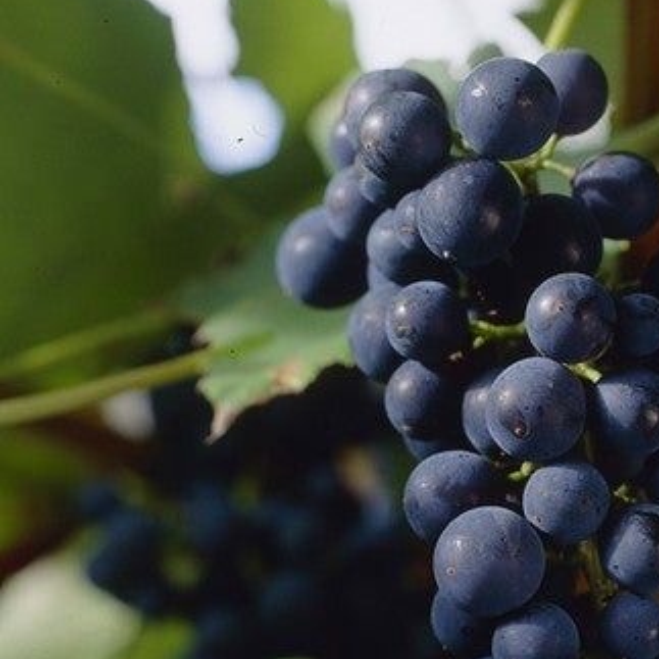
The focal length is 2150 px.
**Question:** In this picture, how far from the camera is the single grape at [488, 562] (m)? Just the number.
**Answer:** 0.287

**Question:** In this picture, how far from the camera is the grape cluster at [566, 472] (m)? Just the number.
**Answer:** 0.294

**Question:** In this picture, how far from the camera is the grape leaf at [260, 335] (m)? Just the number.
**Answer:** 0.385

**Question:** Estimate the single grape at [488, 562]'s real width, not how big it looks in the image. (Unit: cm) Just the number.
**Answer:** 1.5

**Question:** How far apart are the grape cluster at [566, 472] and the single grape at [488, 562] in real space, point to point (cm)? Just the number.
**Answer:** 1.7

